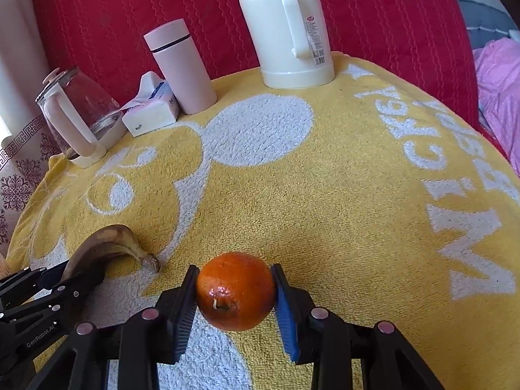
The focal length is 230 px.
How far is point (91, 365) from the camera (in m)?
0.050
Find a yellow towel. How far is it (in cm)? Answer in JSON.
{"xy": [347, 208], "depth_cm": 14.8}
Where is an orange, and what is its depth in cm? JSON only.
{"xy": [235, 296], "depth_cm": 9.2}
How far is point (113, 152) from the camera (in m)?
0.357
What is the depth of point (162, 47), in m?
0.248
